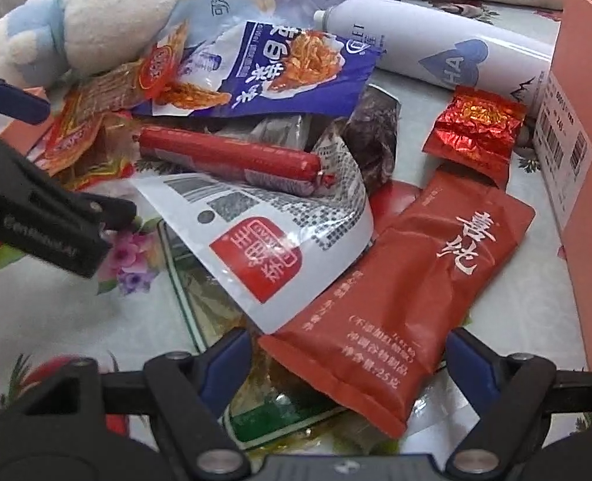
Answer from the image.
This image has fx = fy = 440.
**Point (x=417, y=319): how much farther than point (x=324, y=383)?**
23 mm

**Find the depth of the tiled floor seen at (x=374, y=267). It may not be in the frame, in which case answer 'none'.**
none

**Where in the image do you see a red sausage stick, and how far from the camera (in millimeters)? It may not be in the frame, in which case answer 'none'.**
(x=230, y=158), 225 mm

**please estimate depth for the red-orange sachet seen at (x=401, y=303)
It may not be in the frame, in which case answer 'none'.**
166 mm

